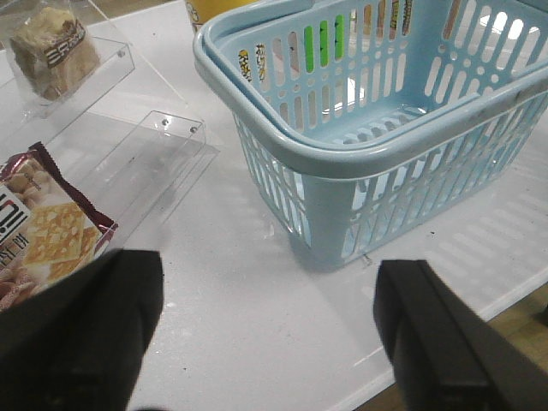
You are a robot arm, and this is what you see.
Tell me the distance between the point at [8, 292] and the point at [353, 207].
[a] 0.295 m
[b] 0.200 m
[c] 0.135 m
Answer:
[a] 0.295 m
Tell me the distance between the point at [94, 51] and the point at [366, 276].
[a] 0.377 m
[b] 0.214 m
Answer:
[a] 0.377 m
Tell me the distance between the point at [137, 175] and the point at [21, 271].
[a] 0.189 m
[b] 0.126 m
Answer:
[a] 0.189 m
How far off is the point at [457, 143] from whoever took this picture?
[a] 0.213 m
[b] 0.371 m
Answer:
[b] 0.371 m
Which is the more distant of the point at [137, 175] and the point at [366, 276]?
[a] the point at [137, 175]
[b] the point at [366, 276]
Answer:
[a] the point at [137, 175]
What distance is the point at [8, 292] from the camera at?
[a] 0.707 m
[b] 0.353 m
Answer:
[b] 0.353 m
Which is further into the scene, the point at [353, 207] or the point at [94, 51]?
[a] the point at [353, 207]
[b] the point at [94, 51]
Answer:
[b] the point at [94, 51]
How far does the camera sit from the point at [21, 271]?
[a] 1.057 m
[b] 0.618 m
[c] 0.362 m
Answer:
[c] 0.362 m
